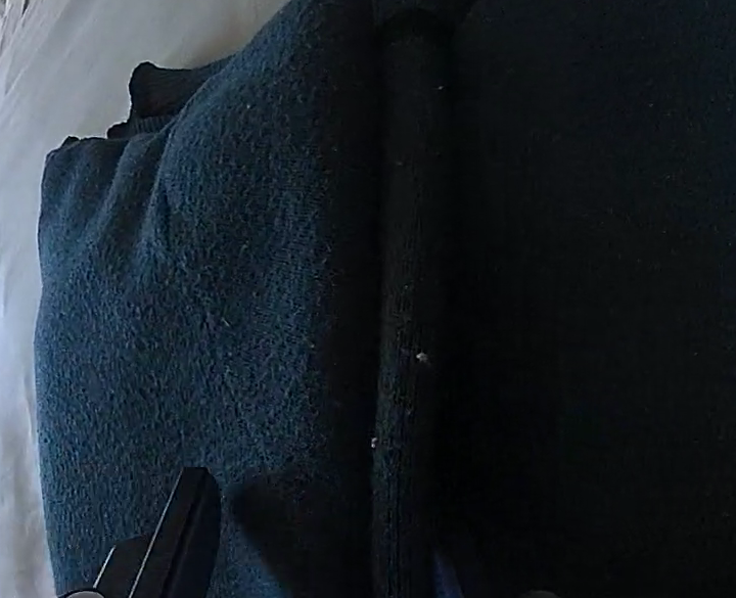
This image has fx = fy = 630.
How far is the surface at (26, 166) from where the picture was taken? Tell me briefly.
Somewhere near 23.9 inches.

Give the depth of the surface at (15, 371) relative to the camera. Answer in a sentence.
The surface at (15, 371) sits about 20.5 inches away.

What's the range from the camera to the surface at (11, 106)? Answer in a sentence.
That's 29.4 inches.

